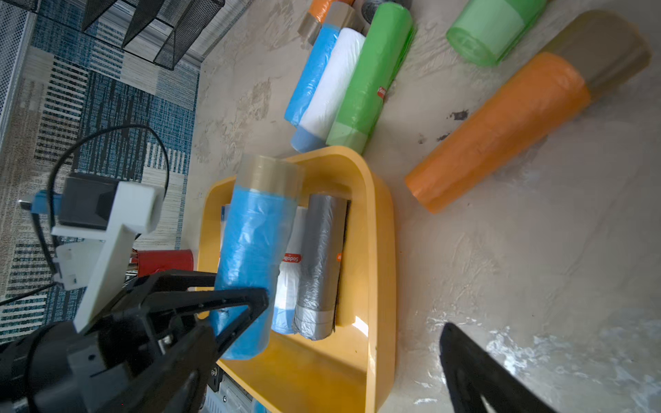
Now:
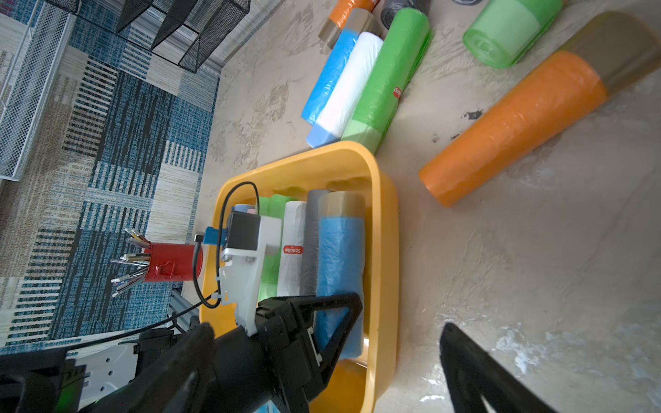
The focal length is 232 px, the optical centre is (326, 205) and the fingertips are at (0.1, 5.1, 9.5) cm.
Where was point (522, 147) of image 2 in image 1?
[507, 150]
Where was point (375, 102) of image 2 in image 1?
[359, 103]
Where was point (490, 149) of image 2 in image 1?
[476, 154]
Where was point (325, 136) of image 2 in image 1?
[310, 139]
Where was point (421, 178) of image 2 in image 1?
[408, 184]
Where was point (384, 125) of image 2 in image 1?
[369, 126]
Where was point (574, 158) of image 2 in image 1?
[560, 161]
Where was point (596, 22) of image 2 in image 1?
[580, 22]
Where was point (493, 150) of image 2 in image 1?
[478, 154]
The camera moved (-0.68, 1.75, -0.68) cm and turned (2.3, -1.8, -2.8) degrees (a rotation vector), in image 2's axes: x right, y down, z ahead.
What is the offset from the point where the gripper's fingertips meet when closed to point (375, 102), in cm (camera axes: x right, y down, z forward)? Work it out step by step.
In image 1: (359, 103)
Lens distortion: small
With the camera's turn undone = (359, 103) rotated by (-2.3, 1.8, 2.8) degrees = (371, 115)
Shift in y = 115 − 102 = 13 px
Pixels from centre = 115 − 205 = -90 px
Depth = (focal length × move down − pixels from centre × move ahead) / shift = (232 × 1.75 − (-90) × (-0.68)) / 13 = (406 − 61.2) / 13 = 344.8 / 13 = 26.5 cm
Right of the camera ≈ 5.7 cm
Down from the camera ≈ -11.0 cm
From the fingertips = (right, down, depth) − fingertips = (5.7, -11.0, 26.5) − (0.1, 5.1, 9.5) = (5.6, -16.1, 17.0) cm
Is that point where the fingertips would close? no
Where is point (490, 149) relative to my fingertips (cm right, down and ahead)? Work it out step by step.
In image 1: (476, 154)
Lens distortion: small
With the camera's turn undone = (476, 154) rotated by (-2.3, 1.8, 2.8) degrees = (488, 170)
Shift in y = 170 − 149 = 21 px
Pixels from centre = 170 − 205 = -35 px
Depth = (focal length × move down − pixels from centre × move ahead) / shift = (232 × 1.75 − (-35) × (-0.68)) / 21 = (406 − 23.8) / 21 = 382.2 / 21 = 18.2 cm
Right of the camera ≈ 12.9 cm
Down from the camera ≈ -4.1 cm
From the fingertips = (right, down, depth) − fingertips = (12.9, -4.1, 18.2) − (0.1, 5.1, 9.5) = (12.8, -9.2, 8.7) cm
Is that point where the fingertips would close? no
